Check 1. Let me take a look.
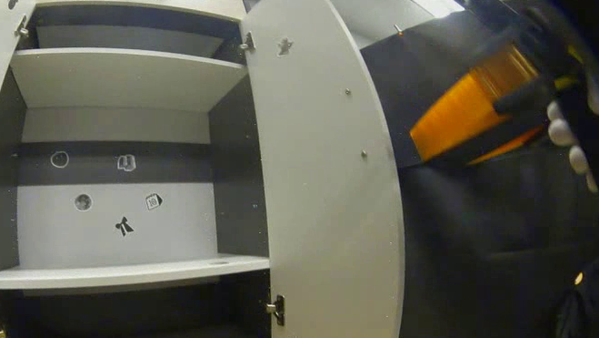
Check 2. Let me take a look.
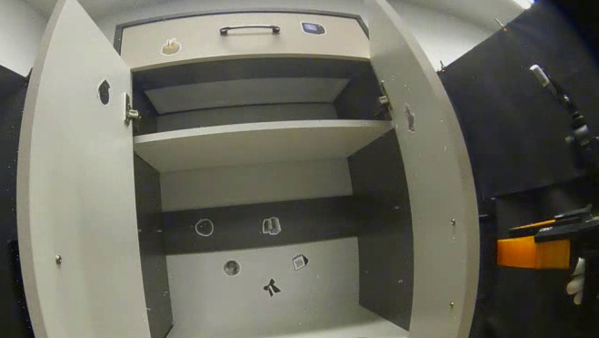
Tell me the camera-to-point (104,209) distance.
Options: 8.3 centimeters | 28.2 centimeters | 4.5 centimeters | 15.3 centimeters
28.2 centimeters
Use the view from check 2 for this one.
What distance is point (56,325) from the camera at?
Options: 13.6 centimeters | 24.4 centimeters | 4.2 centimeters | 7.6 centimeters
13.6 centimeters
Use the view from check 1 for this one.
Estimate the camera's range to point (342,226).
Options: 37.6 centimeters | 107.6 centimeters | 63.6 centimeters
37.6 centimeters
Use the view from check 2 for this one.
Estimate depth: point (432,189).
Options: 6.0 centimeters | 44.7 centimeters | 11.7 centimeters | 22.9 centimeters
44.7 centimeters
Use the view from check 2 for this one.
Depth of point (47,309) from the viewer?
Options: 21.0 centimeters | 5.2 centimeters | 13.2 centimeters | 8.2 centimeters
13.2 centimeters
